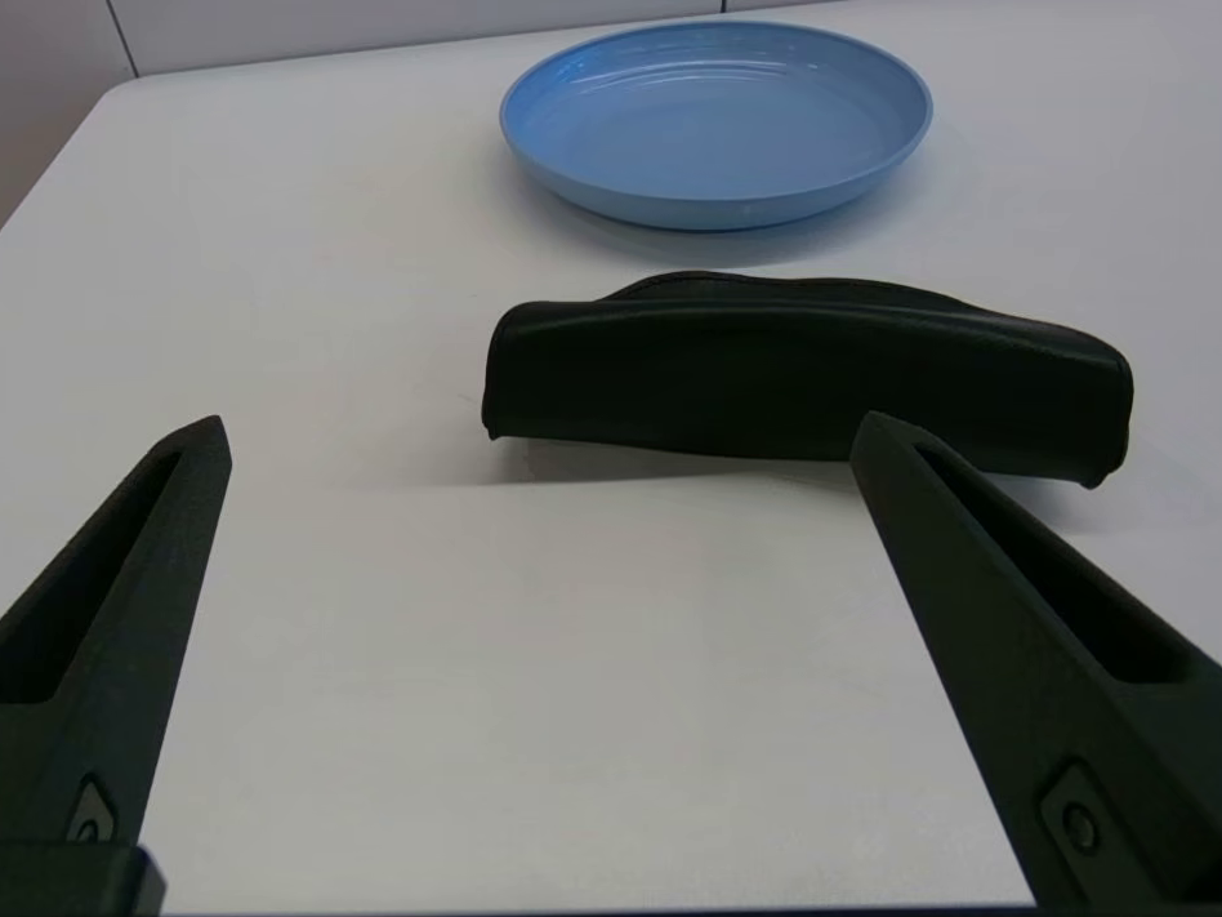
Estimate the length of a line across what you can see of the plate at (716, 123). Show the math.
Real size ≈ 19.6 cm
Edge pixels: (503, 132), (931, 121)
Size in the image = √((931 − 503)² + (132 − 121)²) = 428 px
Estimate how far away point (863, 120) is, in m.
0.405
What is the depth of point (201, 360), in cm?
34.1
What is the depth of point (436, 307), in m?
0.349
